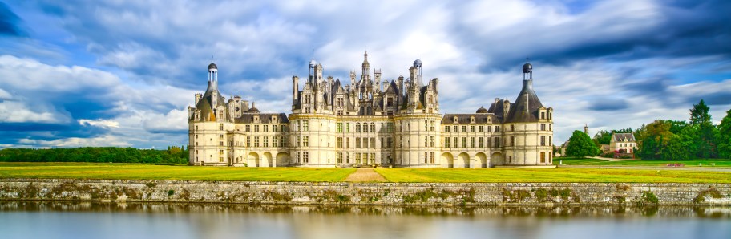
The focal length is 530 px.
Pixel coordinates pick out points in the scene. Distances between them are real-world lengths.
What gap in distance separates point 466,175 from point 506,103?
32114mm

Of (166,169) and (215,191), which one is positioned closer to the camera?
(215,191)

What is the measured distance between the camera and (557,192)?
34938 millimetres

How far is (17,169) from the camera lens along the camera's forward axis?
4912cm

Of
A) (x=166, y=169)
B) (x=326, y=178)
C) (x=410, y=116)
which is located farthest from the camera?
(x=410, y=116)

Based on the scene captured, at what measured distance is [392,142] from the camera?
244 ft

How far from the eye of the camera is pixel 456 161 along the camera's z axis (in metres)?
74.4

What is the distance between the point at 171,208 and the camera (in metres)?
33.6

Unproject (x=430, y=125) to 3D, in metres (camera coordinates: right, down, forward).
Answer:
(8.82, 0.81, 71.31)

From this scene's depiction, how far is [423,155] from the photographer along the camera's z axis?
70.3 metres

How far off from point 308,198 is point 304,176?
8050mm

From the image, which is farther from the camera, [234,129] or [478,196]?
[234,129]

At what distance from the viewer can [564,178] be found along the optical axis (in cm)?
3909

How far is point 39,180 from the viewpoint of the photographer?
3781cm

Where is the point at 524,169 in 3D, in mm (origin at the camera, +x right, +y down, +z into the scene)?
(18428, 5802, 61156)

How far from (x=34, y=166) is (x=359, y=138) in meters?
39.5

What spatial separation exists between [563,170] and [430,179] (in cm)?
2266

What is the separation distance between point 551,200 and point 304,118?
137ft

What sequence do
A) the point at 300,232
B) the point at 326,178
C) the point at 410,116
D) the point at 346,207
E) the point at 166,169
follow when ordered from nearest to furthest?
1. the point at 300,232
2. the point at 346,207
3. the point at 326,178
4. the point at 166,169
5. the point at 410,116

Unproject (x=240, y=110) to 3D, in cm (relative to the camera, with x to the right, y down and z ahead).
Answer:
(-1808, -133, 7612)

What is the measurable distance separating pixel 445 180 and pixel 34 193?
29.1m

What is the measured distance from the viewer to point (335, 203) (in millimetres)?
34812

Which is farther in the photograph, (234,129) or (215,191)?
(234,129)
